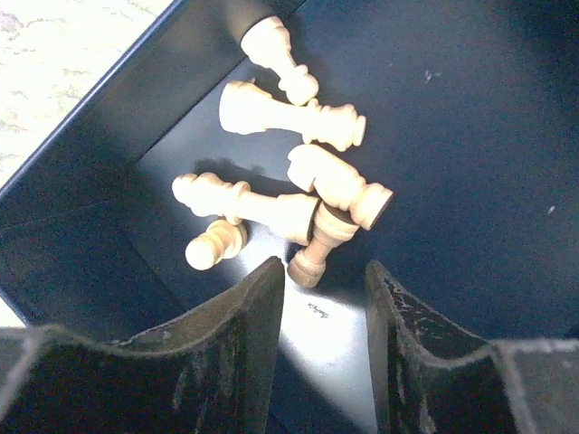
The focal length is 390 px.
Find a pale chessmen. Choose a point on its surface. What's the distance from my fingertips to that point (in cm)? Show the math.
Where the fingertips would meet: at (323, 265), depth ≈ 14.9 cm
Pale chessmen: at (251, 113), depth ≈ 13.1 cm
Ahead = object depth - fingertip depth = 13.1 - 14.9 = -1.8 cm
Right of the fingertips ≈ -2.3 cm
Down from the fingertips ≈ -5.3 cm
Distance = √(ahead² + right² + down²) = √((-1.8)² + (-2.3)² + (-5.3)²) = 6.1 cm
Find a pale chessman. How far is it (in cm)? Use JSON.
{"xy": [214, 198], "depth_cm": 14.6}
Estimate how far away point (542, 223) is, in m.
0.139
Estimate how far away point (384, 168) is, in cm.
14.3
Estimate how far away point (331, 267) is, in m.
0.156
